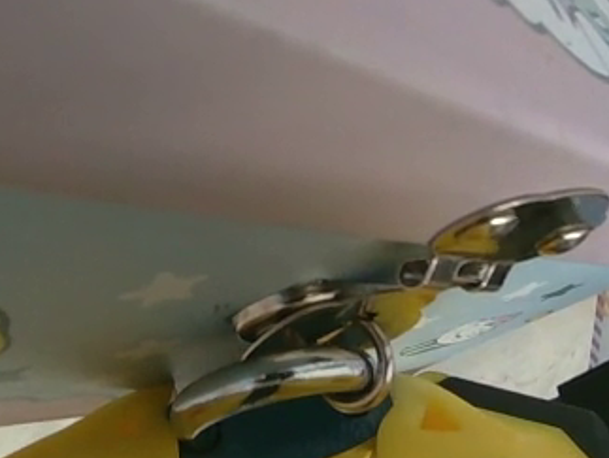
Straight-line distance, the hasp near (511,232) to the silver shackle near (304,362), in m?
0.022 m
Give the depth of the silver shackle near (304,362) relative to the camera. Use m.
0.070 m
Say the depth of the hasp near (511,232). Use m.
0.065 m
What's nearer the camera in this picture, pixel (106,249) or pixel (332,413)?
pixel (106,249)
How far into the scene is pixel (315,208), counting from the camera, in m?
0.055 m
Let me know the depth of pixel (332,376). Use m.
0.071 m
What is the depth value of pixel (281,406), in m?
0.076 m
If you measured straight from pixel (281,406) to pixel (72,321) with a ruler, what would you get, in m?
0.023 m
